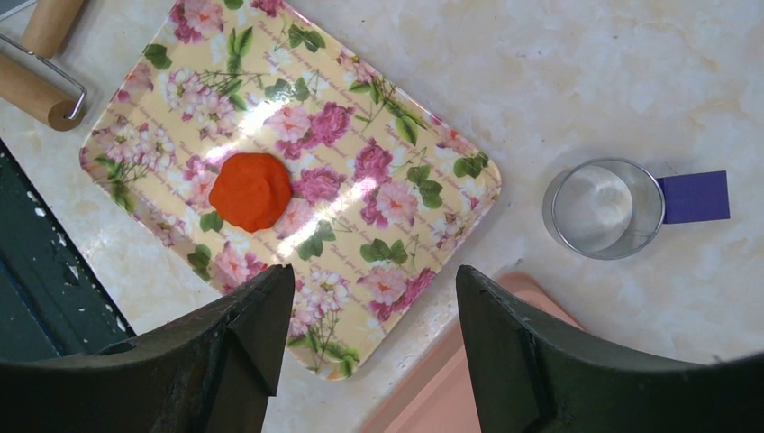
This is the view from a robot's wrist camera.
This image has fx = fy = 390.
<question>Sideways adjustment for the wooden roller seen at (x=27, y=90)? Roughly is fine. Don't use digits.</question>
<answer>two hundred eighty-eight millimetres to the left</answer>
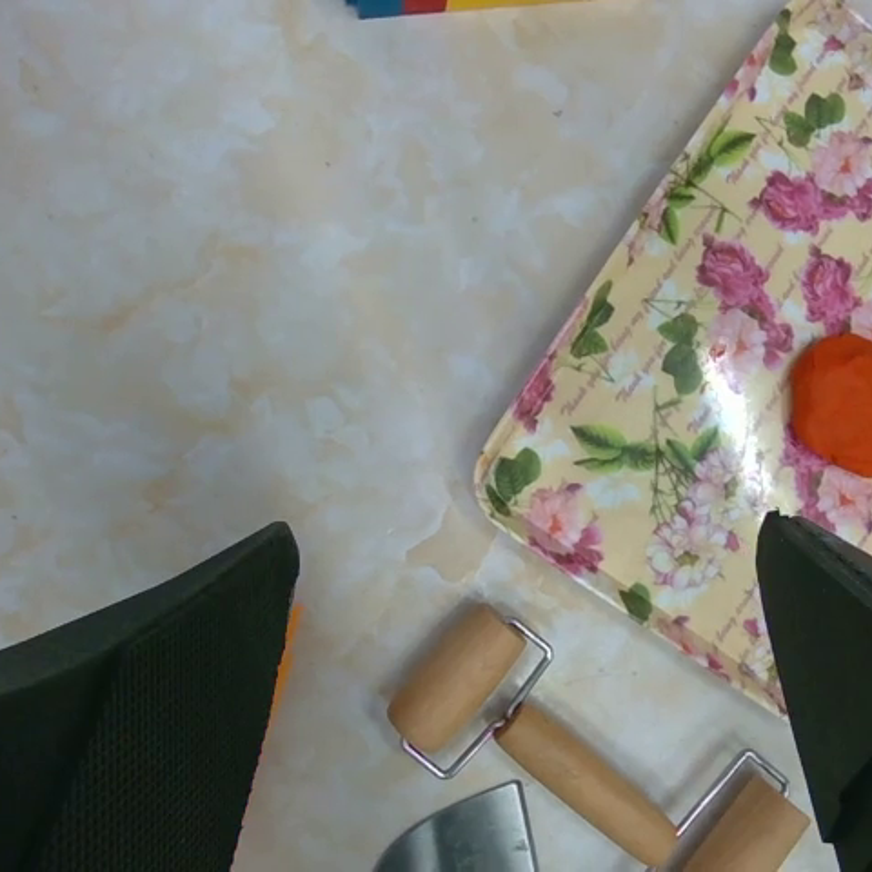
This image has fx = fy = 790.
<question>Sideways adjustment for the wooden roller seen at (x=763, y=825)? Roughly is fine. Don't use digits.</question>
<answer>ninety-eight millimetres to the right</answer>
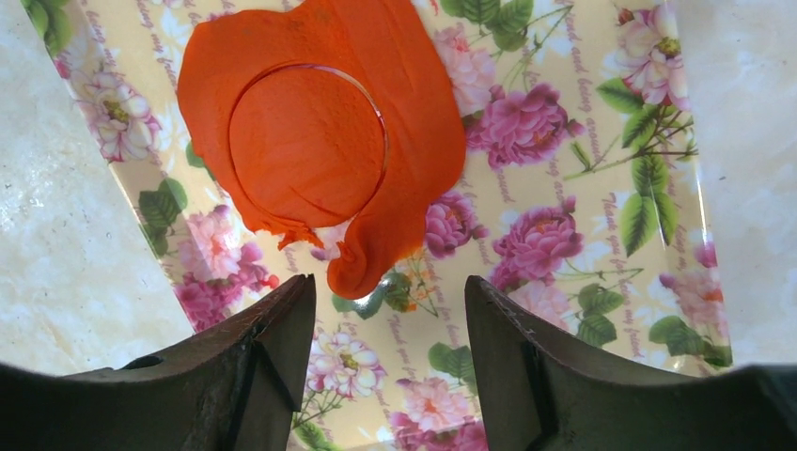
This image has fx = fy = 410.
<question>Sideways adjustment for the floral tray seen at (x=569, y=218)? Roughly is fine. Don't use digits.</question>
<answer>seventy-two millimetres to the right</answer>
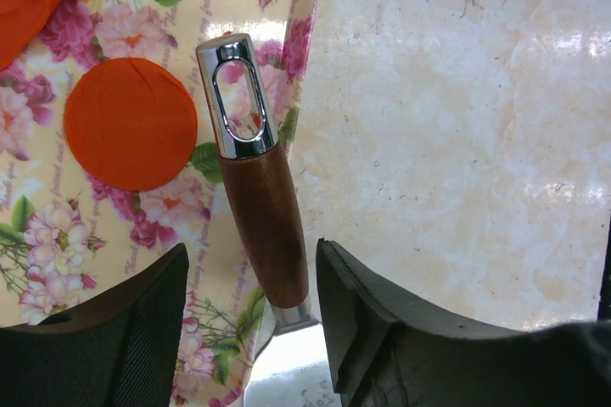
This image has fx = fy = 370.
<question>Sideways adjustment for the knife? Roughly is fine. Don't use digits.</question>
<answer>eighteen millimetres to the right</answer>
